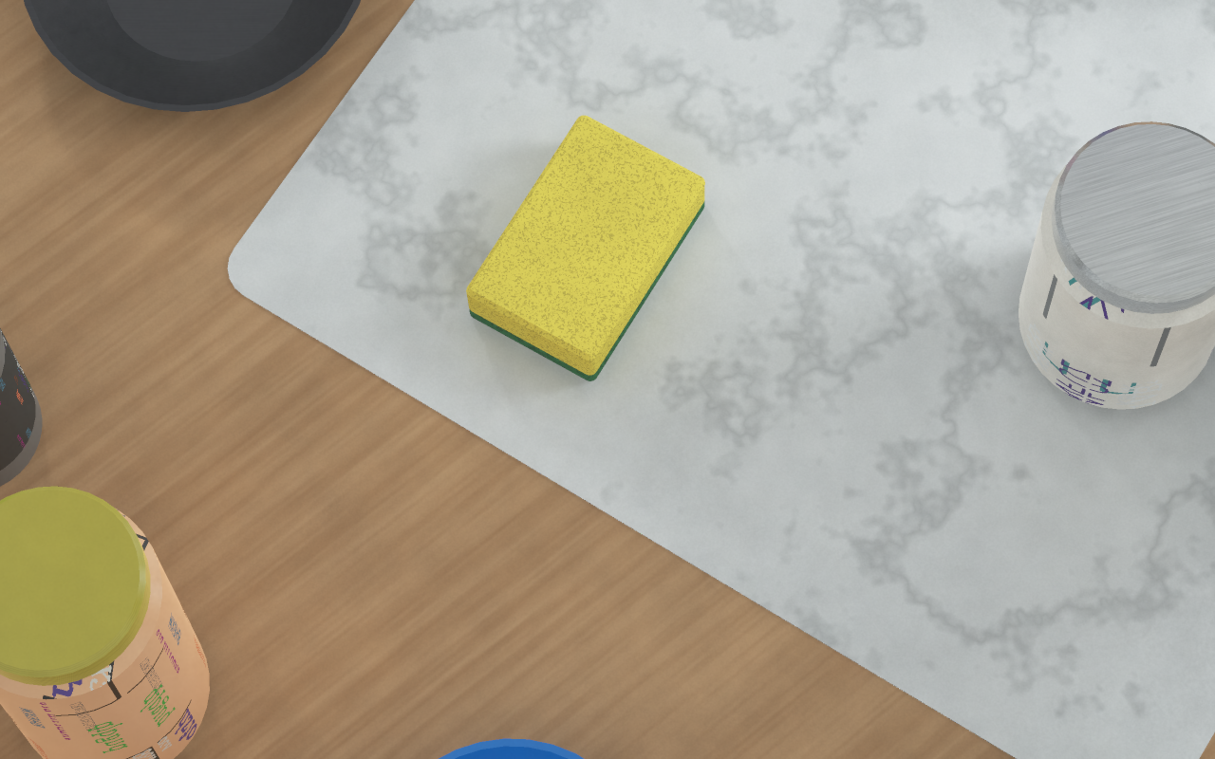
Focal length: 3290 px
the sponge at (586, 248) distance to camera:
4.3 ft.
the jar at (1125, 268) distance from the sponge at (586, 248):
0.7 ft.
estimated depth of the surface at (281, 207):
4.5 ft.
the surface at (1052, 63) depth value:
4.5 ft.
